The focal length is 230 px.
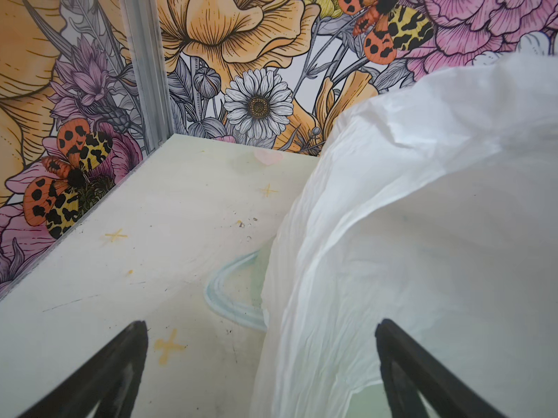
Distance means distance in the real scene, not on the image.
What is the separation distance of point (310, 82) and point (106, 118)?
32.7 cm

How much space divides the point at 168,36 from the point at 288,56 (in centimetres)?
20.3

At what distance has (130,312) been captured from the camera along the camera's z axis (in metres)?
0.20

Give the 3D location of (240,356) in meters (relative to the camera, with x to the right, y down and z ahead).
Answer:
(-0.031, 0.108, 0.186)

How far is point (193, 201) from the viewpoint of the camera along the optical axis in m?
0.31

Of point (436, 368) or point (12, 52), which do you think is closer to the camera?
point (436, 368)

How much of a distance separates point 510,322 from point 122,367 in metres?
0.33

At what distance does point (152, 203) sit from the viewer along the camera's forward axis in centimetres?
29.3

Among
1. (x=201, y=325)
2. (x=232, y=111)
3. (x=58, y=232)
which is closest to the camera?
(x=201, y=325)

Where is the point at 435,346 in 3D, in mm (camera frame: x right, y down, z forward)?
(133, 110, 217)

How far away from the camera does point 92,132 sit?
12.14 inches

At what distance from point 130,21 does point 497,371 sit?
57.3 cm

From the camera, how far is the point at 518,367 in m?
0.21

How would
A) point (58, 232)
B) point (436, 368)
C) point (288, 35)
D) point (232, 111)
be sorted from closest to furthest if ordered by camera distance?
point (436, 368) < point (58, 232) < point (288, 35) < point (232, 111)

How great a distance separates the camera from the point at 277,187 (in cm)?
35.6

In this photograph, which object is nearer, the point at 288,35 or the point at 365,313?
the point at 365,313

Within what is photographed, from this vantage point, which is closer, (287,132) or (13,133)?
(13,133)

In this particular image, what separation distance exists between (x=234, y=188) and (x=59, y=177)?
0.22m

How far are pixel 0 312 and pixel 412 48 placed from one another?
0.55 metres

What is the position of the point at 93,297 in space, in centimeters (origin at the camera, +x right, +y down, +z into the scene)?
(-16.4, 7.3, 19.9)

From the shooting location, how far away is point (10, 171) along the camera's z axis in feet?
0.71

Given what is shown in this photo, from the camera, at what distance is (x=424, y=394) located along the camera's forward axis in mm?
72

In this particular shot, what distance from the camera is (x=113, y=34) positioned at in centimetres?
31.3
